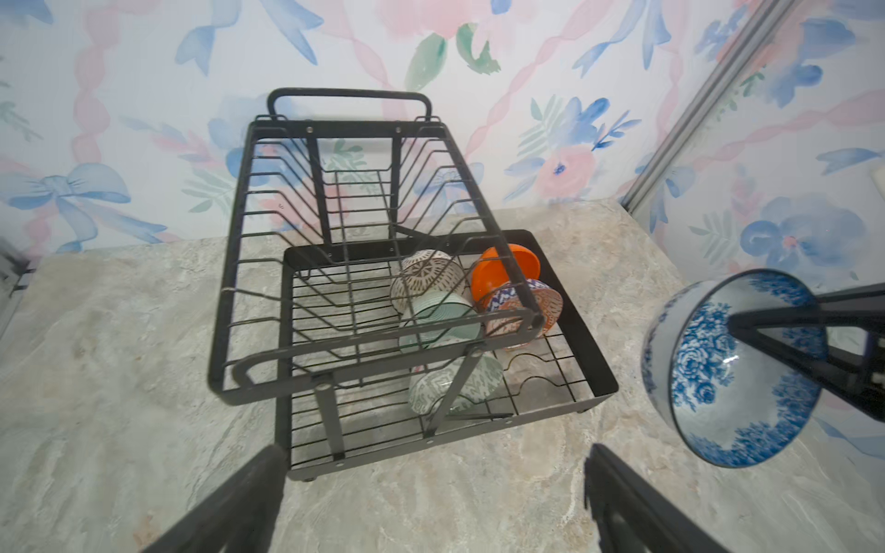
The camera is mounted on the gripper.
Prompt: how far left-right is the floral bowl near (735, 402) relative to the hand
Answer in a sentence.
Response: The side-to-side move that centers the gripper on the floral bowl near (735, 402) is 0.216 m right.

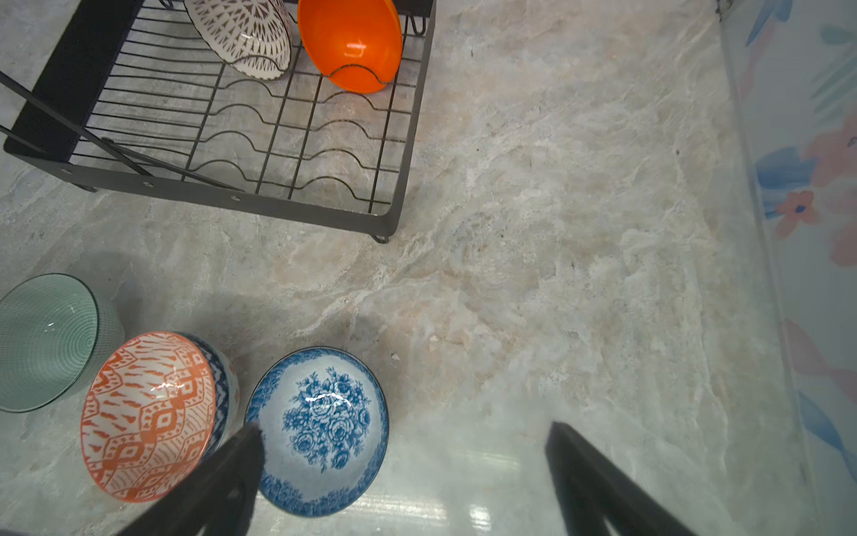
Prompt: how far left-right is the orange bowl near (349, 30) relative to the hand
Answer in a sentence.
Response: The side-to-side move that centers the gripper on the orange bowl near (349, 30) is 0.057 m left.

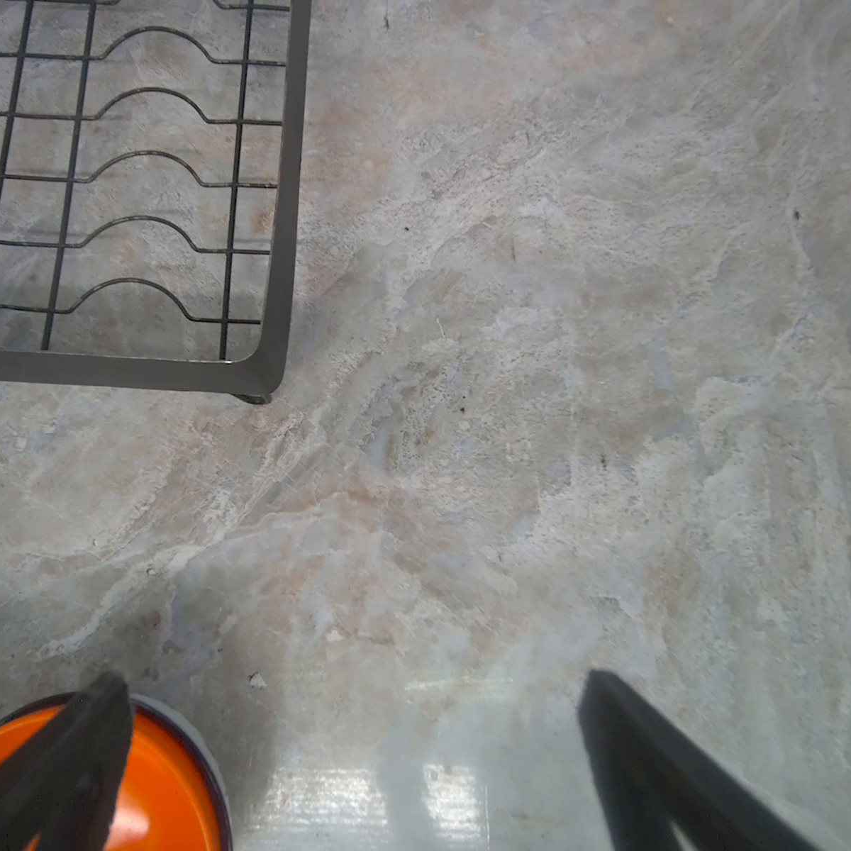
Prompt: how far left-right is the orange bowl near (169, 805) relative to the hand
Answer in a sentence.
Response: The side-to-side move that centers the gripper on the orange bowl near (169, 805) is 0.069 m left.

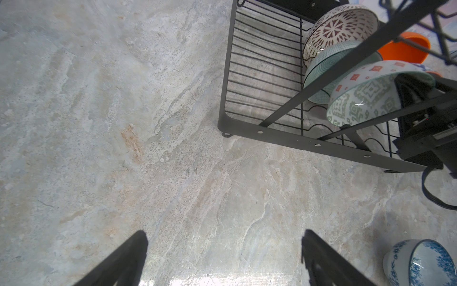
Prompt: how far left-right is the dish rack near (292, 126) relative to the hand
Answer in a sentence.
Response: The side-to-side move that centers the gripper on the dish rack near (292, 126) is 0.131 m right.

